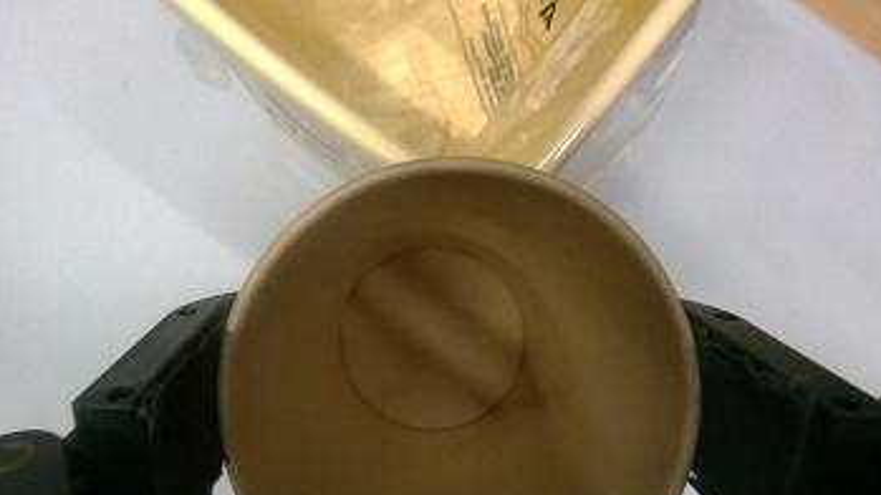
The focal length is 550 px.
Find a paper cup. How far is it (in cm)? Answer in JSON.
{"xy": [460, 380], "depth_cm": 15.8}
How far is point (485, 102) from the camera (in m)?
0.292
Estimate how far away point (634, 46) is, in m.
0.160
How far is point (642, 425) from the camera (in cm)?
8.8
